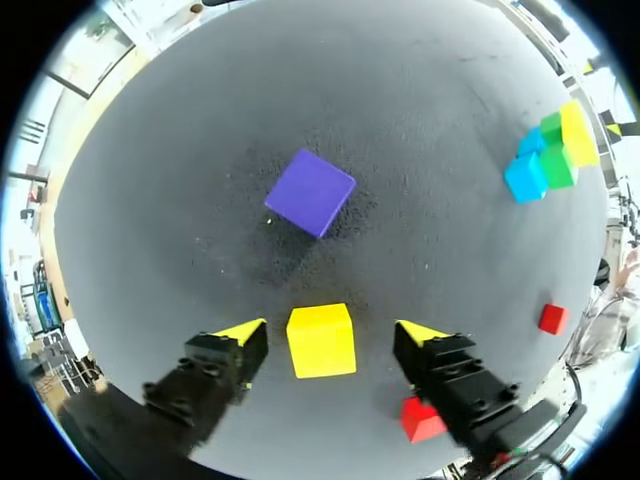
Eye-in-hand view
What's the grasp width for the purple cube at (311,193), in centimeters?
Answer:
It measures about 3.0 centimeters.
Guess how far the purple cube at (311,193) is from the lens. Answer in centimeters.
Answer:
8.9 centimeters.
